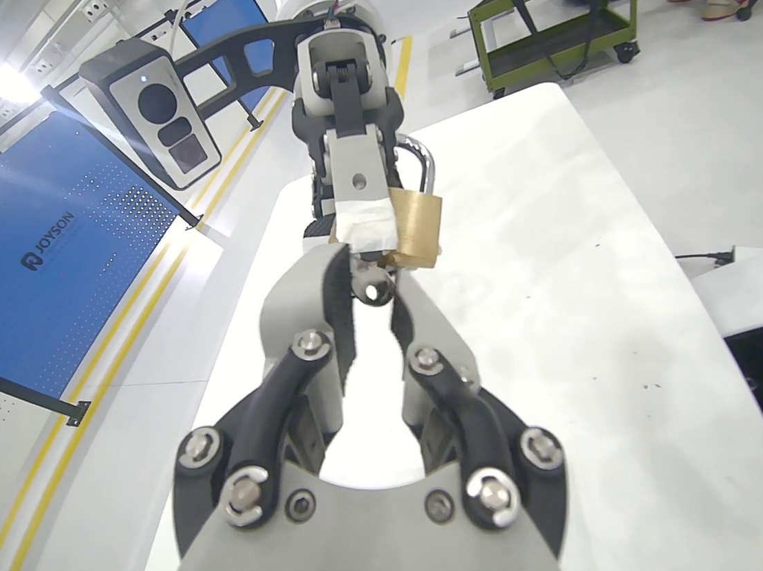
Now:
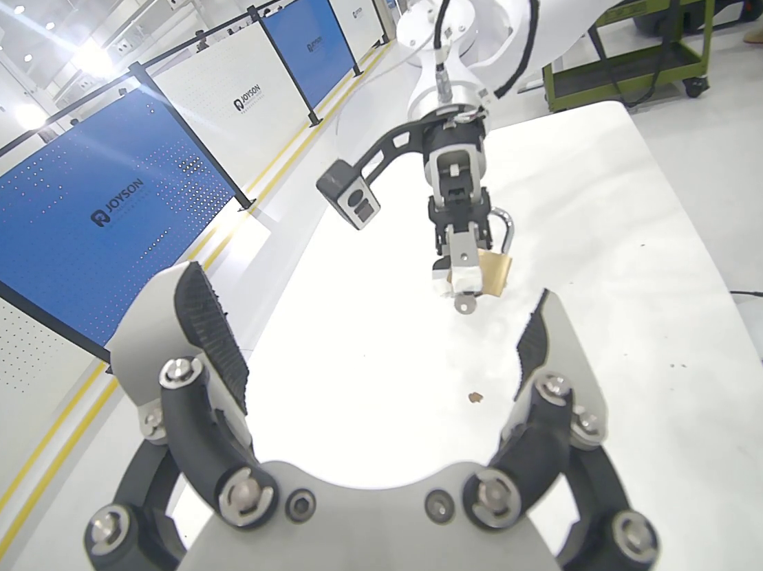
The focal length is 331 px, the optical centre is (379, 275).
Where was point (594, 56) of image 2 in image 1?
[525, 31]
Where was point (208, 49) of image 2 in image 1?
hidden
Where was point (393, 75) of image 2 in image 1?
hidden
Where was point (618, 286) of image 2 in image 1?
[575, 291]
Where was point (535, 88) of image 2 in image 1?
[472, 69]
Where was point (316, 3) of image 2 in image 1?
[240, 0]
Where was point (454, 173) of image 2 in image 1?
moved
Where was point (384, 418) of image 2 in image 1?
[341, 475]
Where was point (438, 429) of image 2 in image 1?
hidden
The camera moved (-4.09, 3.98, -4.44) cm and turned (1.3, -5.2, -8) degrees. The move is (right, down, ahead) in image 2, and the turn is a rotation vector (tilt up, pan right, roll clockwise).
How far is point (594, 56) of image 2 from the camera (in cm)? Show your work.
In image 1: (525, 31)
Lens distortion: too large to triangulate
Estimated depth ≈ 187.8 cm
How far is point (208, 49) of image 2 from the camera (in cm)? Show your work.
In image 1: hidden, so can't triangulate
Estimated depth ≈ 240.3 cm
